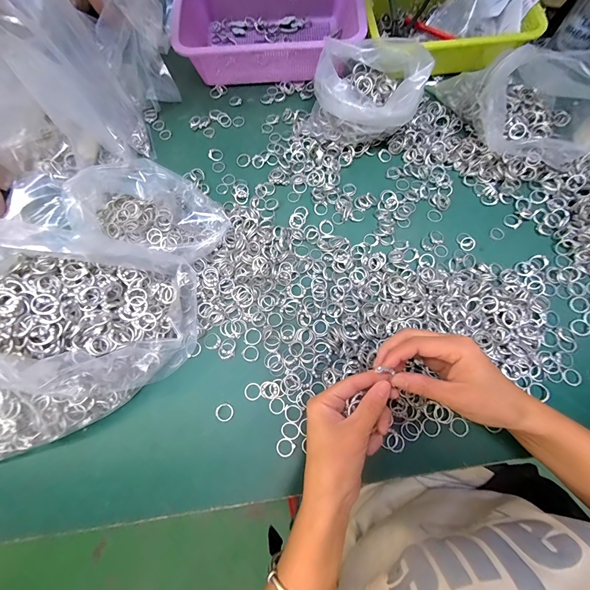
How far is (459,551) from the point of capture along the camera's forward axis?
0.206m

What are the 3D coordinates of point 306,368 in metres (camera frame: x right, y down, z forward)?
(0.014, 0.091, 0.379)

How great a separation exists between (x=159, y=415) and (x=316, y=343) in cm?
21.1

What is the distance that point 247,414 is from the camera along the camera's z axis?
36.8 cm

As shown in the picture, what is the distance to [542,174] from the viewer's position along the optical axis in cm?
45.5

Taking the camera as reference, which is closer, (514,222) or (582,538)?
(582,538)

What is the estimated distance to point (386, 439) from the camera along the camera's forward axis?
0.352 metres

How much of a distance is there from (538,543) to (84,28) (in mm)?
832

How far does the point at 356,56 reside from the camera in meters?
0.428

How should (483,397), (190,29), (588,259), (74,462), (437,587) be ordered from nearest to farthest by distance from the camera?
(437,587) → (483,397) → (74,462) → (588,259) → (190,29)

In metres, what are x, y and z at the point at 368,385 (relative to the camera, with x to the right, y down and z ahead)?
(0.066, 0.081, 0.275)

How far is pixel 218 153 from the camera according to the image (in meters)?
0.494

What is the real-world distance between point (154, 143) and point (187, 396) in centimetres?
40.8

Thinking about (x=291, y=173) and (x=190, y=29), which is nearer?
(x=291, y=173)

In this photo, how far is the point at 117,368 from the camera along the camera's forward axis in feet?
1.122

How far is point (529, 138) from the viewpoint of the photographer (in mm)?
435

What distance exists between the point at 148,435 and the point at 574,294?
1.860 ft

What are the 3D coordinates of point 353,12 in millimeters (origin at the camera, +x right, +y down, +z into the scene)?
(94, -454, 491)

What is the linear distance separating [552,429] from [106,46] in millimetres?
790

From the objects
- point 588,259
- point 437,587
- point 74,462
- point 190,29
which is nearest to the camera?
point 437,587

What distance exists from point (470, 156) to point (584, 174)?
166 mm

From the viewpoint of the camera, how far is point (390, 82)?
442mm

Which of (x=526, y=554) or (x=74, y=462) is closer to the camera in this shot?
(x=526, y=554)
